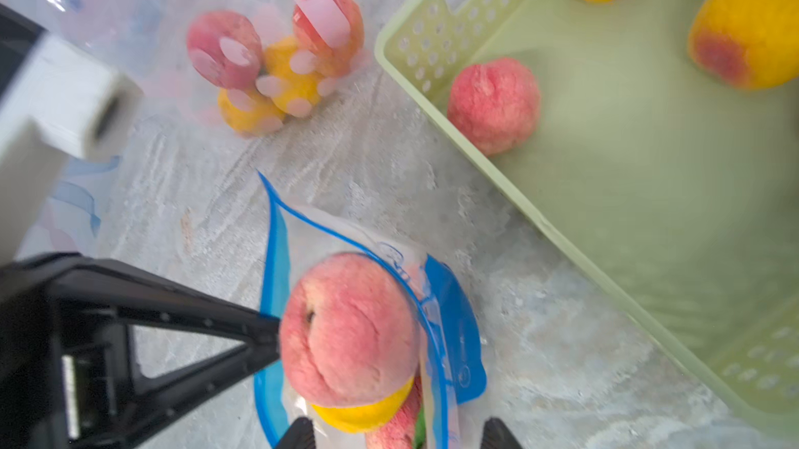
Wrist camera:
If a spotlight crossed the photo starting at the left edge, would it light the green basket at [676, 180] after or before lighting the centre?
=> after
Does the part of the green basket at [676, 180] fall inside the right half of the frame?
=> yes
